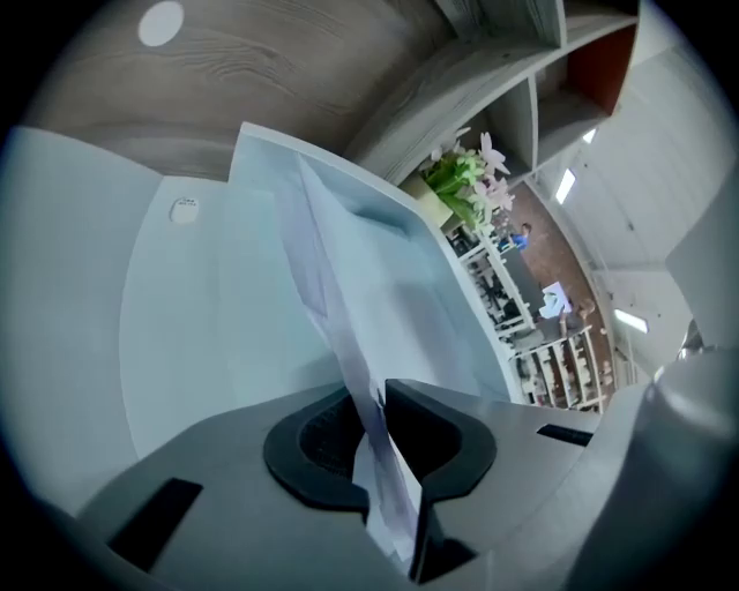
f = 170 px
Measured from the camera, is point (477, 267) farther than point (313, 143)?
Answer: Yes.
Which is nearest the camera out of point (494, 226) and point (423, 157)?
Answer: Point (423, 157).
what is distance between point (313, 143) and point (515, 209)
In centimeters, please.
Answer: 531 cm.
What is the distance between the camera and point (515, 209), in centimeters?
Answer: 345 cm.
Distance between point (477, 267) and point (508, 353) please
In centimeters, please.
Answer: 246 cm.
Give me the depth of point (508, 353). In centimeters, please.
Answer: 199 cm.
